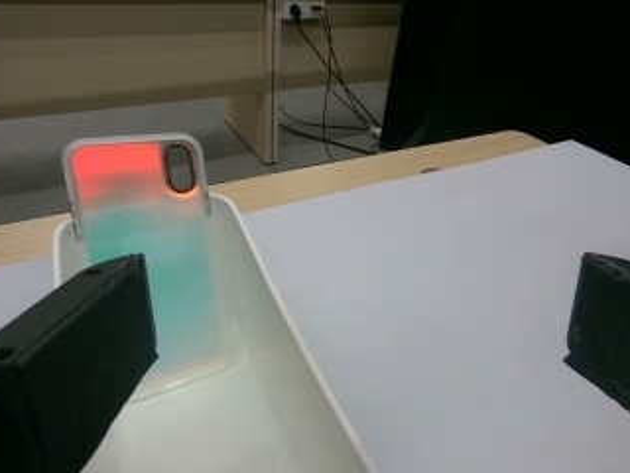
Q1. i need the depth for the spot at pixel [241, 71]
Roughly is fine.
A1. Approximately 1.7 m.

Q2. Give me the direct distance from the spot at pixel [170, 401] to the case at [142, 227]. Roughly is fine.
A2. Approximately 0.1 m.

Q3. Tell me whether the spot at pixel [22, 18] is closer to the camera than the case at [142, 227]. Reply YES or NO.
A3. NO.

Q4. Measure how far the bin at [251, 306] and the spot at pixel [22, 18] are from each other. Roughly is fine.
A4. Approximately 1.5 m.

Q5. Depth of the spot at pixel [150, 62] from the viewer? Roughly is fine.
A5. Approximately 1.5 m.

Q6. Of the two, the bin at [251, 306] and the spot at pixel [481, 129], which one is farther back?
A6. The spot at pixel [481, 129].

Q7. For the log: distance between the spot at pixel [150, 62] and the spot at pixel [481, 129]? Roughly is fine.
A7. Approximately 1.2 m.

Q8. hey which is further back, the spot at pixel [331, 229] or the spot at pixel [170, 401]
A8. The spot at pixel [331, 229].

